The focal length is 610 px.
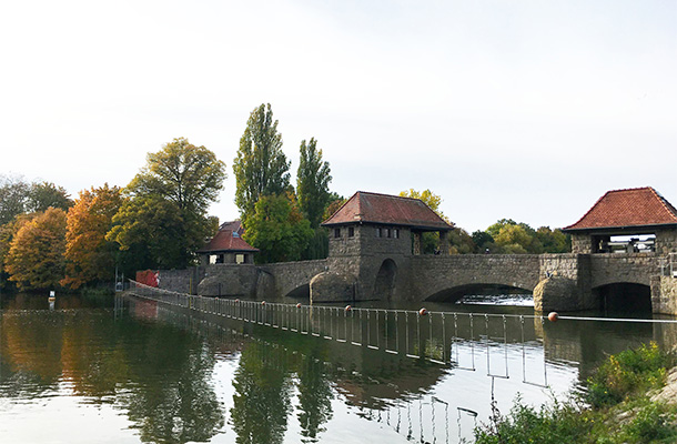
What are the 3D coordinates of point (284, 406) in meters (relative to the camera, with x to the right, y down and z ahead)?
(-1.17, 4.03, 13.39)

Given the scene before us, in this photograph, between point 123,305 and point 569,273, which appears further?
point 123,305

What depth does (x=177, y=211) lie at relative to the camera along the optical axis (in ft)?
186

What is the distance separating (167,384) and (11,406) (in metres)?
3.57

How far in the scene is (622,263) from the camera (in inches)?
1265

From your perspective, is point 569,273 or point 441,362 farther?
point 569,273

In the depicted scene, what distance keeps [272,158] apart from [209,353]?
39.6m

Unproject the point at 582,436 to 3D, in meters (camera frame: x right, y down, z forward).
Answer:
(3.73, 3.28, 9.39)

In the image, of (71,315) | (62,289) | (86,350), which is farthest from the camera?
(62,289)

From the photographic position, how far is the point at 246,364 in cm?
1870

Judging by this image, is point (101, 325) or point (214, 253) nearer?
point (101, 325)

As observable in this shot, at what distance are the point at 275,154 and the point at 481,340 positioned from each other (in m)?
39.8

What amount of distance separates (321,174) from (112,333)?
37.7 meters

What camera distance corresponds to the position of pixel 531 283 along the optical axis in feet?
118

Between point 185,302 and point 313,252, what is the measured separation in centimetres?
1682

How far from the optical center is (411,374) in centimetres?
1628

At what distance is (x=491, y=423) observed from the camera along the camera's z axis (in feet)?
37.2

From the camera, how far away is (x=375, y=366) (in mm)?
17562

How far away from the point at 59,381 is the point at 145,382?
8.09 ft

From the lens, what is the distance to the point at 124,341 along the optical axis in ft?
81.5

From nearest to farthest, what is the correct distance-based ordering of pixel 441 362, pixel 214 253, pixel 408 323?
1. pixel 441 362
2. pixel 408 323
3. pixel 214 253

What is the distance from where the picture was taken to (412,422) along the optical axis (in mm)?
12023

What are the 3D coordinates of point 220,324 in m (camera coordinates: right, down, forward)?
(-5.93, 5.15, 30.78)
